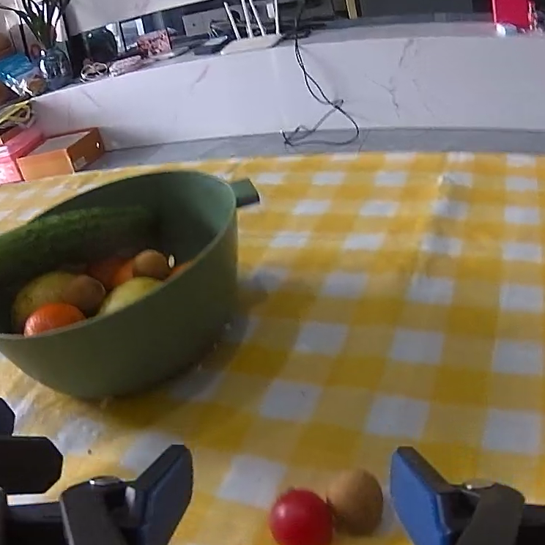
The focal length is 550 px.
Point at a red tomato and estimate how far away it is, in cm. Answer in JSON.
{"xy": [299, 521], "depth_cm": 23.2}
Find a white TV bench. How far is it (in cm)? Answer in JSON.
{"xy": [412, 69], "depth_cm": 152.8}
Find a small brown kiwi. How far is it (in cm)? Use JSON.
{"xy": [354, 501], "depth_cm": 23.4}
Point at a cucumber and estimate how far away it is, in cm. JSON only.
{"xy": [60, 241], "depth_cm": 36.0}
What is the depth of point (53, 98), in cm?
197.3
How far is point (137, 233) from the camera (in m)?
0.41
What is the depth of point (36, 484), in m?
0.15
